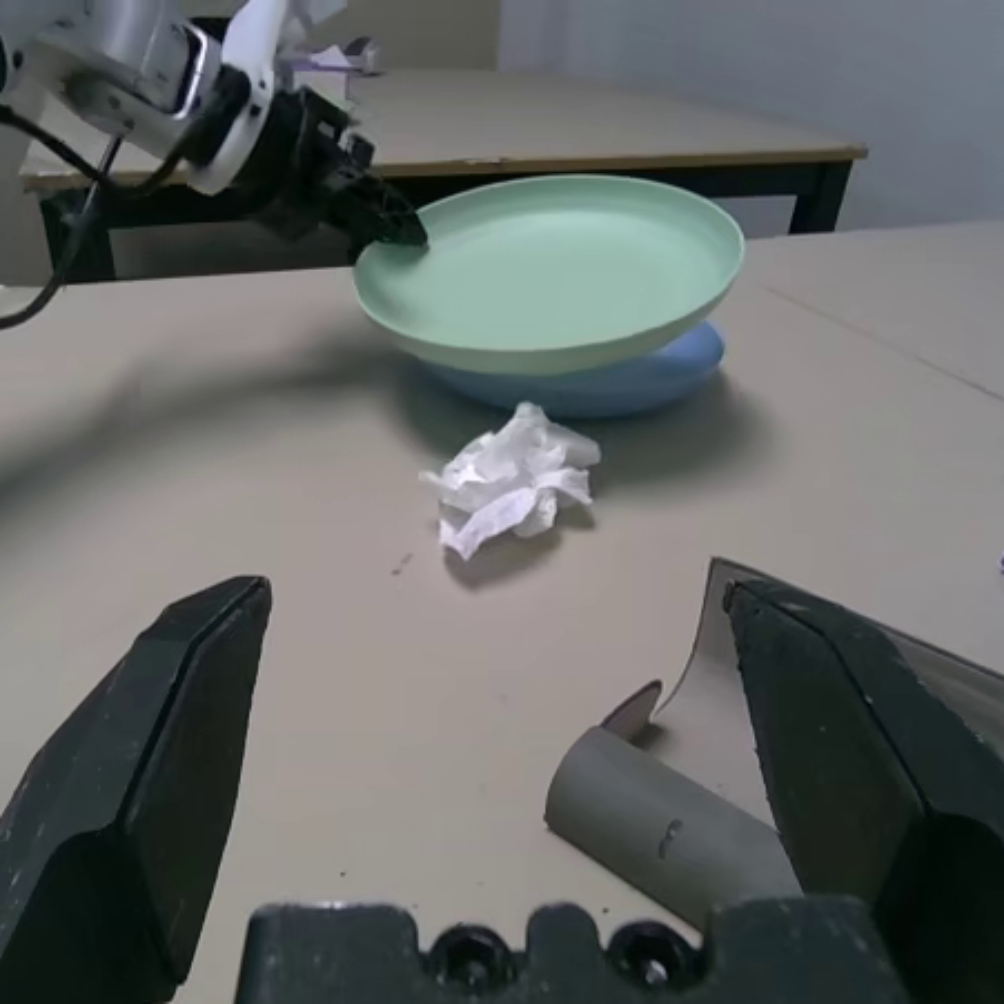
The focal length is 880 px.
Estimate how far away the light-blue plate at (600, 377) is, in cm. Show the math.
True size ≈ 13.4 cm
Edge pixels: (468, 396), (720, 361)
Apparent size = √((720 - 468)² + (396 - 361)²) = 254 px
Distance = focal length · true size / apparent size = 880 · 13.4 / 254 = 46.4 cm
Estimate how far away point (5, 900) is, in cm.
7.0
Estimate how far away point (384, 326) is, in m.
0.431
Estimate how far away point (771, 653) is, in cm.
11.0
